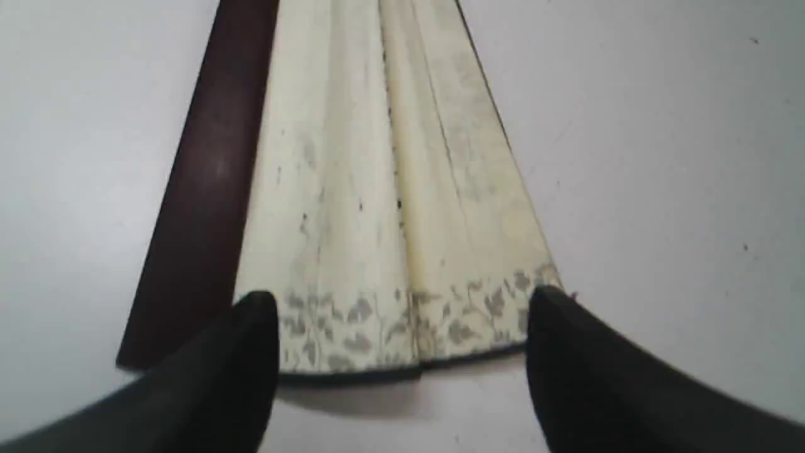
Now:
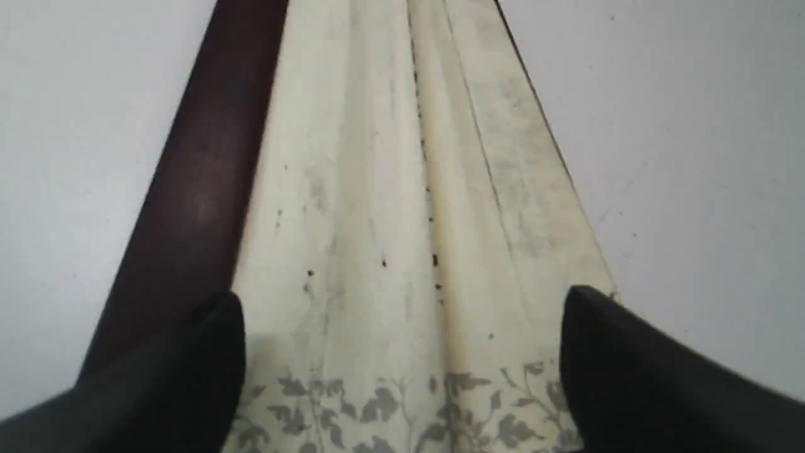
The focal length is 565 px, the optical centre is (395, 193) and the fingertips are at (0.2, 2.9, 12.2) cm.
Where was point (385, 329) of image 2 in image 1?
[361, 256]
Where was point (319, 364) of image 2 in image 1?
[314, 284]
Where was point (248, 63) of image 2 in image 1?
[248, 42]
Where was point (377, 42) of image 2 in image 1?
[353, 25]
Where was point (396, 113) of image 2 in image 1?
[368, 88]
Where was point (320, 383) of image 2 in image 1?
[316, 297]
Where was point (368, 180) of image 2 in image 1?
[347, 139]
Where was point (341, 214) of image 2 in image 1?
[327, 171]
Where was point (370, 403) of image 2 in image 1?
[352, 309]
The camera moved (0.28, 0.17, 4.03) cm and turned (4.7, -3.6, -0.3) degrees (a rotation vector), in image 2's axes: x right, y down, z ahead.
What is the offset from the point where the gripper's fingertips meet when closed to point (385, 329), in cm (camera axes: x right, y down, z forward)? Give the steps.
In image 1: (361, 256)
Lens distortion: small
Corrected for the turn = (361, 256) rotated by (-4.7, 3.6, 0.3) degrees = (396, 303)
Parallax in y = 303 - 329 = -26 px
Pixels from centre = 303 - 193 = 110 px
Depth = (focal length * move down - pixels from centre * move ahead) / parallax = (565 * 0.17 - 110 * 4.03) / (-26) = (96.05 - 443.3) / (-26) = -347.25 / (-26) = 13.4 cm
Right of the camera = (x - centre x) * depth / focal length = (385 - 395) * 13.4 / 565 = -0.2 cm
Down from the camera = (y - centre y) * depth / focal length = (329 - 193) * 13.4 / 565 = 3.2 cm
Offset = (right, down, depth) - fingertips = (-0.2, 3.2, 13.4) - (0.2, 2.9, 12.2) = (-0.4, 0.3, 1.2) cm
If I closed now, would that point be between the fingertips? maybe
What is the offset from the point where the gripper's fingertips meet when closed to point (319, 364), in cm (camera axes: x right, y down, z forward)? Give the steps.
In image 1: (314, 284)
Lens distortion: small
Corrected for the turn = (314, 284) rotated by (-4.7, 3.6, 0.3) degrees = (348, 331)
Parallax in y = 331 - 364 = -33 px
Pixels from centre = 331 - 193 = 138 px
Depth = (focal length * move down - pixels from centre * move ahead) / parallax = (565 * 0.17 - 138 * 4.03) / (-33) = (96.05 - 556.14) / (-33) = -460.09 / (-33) = 13.9 cm
Right of the camera = (x - centre x) * depth / focal length = (319 - 395) * 13.9 / 565 = -1.9 cm
Down from the camera = (y - centre y) * depth / focal length = (364 - 193) * 13.9 / 565 = 4.2 cm
Offset = (right, down, depth) - fingertips = (-1.9, 4.2, 13.9) - (0.2, 2.9, 12.2) = (-2.1, 1.3, 1.7) cm
If I closed now, would that point be between the fingertips? maybe
